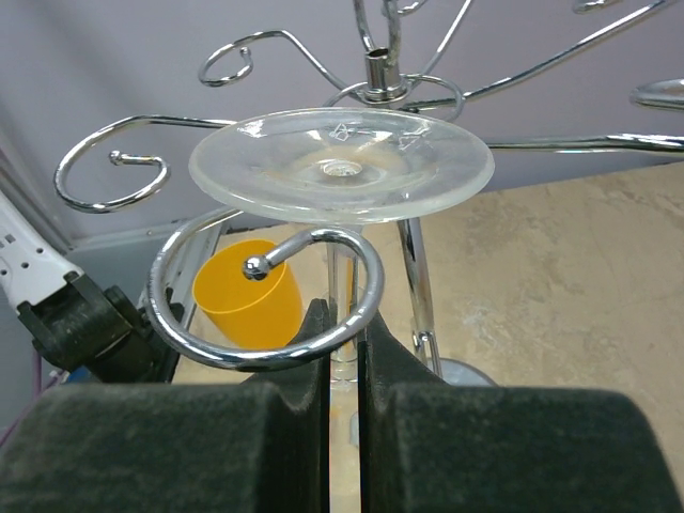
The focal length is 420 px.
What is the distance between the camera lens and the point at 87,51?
538mm

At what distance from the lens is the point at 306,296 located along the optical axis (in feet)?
1.78

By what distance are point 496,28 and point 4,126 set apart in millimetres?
700

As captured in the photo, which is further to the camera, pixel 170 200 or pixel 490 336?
pixel 170 200

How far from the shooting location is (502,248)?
53.0 centimetres

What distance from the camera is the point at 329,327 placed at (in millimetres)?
113

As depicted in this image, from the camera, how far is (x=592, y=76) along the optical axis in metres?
0.54

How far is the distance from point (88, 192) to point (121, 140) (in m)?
0.13

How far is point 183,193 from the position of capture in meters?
0.69

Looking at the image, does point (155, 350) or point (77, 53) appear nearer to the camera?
point (155, 350)

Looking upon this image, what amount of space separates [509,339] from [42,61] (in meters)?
0.68

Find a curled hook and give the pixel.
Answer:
[372, 280]

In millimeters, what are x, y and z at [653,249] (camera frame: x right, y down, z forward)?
(353, -15, 481)

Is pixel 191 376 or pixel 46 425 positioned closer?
pixel 46 425

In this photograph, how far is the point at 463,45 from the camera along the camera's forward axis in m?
0.51

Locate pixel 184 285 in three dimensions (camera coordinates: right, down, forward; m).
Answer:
(-0.237, 0.034, 0.603)

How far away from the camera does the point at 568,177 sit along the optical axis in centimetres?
62.4

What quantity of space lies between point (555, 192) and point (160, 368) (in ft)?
1.85
